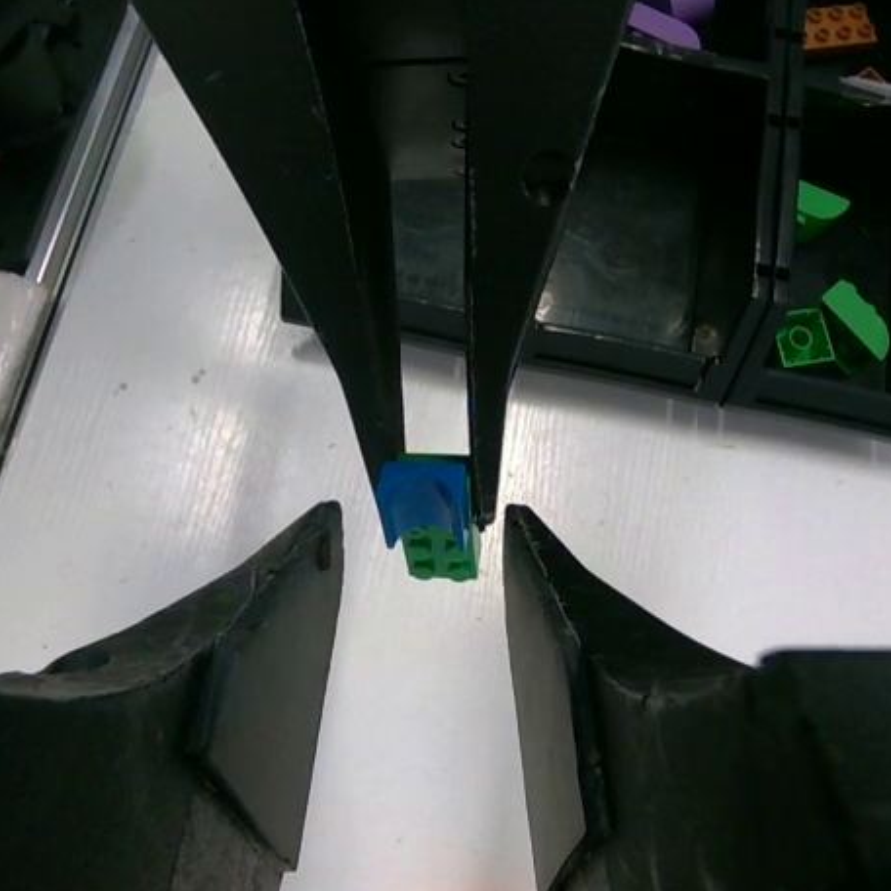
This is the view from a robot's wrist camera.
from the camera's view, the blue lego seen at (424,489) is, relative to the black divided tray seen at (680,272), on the left.
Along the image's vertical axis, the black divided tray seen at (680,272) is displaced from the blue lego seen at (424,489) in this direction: up.
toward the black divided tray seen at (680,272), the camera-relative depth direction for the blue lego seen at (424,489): farther
